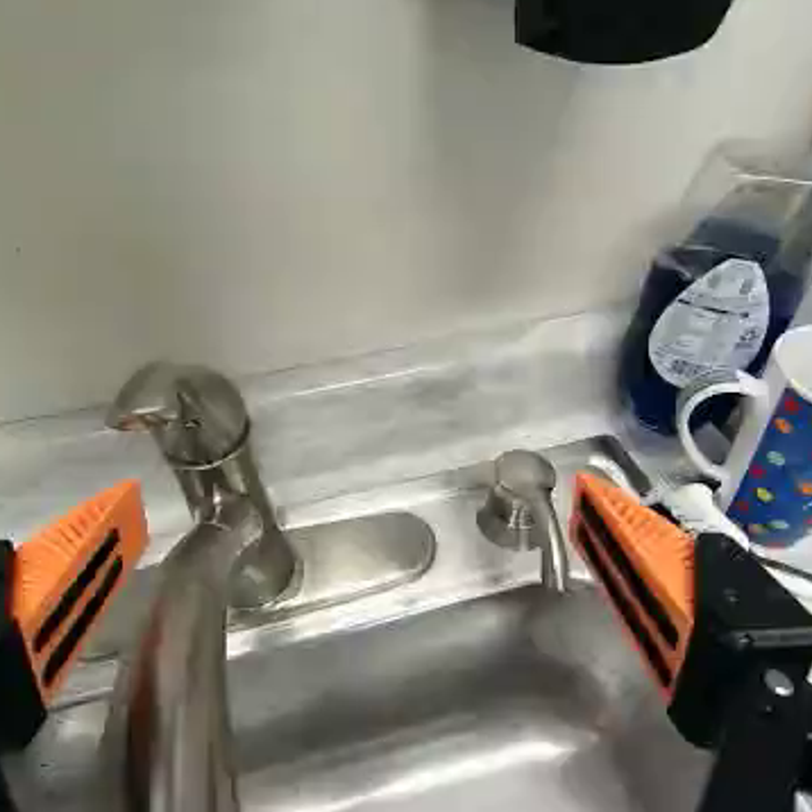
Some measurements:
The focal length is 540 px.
In the real world, how long is the bottle @ 726,284?
Best guess, 20.7 centimeters.
Find the depth of the bottle @ 726,284.
Somewhere near 33.5 centimeters.
